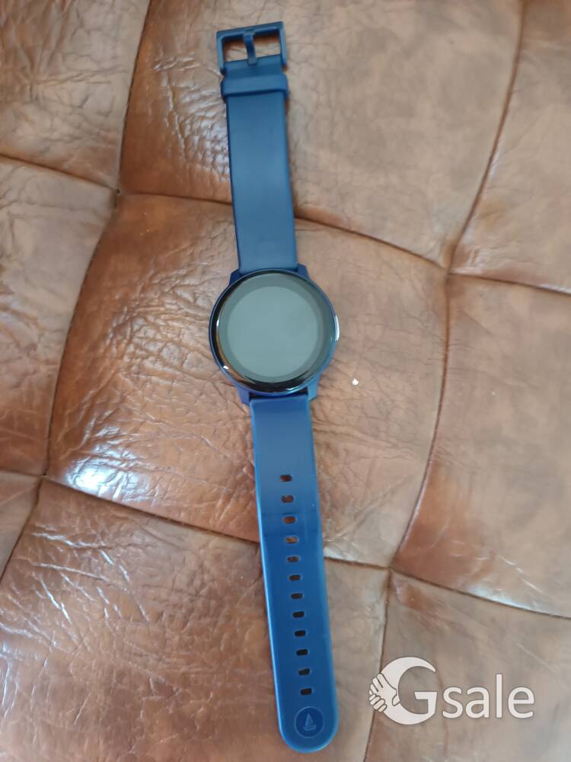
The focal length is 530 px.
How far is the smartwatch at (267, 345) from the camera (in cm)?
19.5
